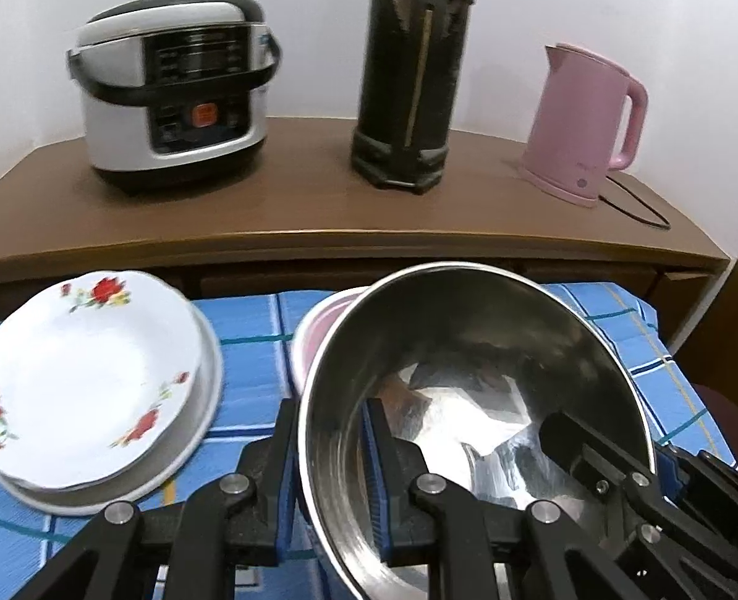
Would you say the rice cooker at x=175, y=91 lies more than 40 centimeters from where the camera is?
no
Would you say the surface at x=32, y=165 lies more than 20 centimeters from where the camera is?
yes
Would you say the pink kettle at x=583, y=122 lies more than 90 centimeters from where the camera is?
no
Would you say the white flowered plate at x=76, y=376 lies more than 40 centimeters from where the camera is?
no
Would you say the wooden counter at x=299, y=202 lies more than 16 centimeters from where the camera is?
yes
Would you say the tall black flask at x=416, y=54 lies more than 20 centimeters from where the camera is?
yes
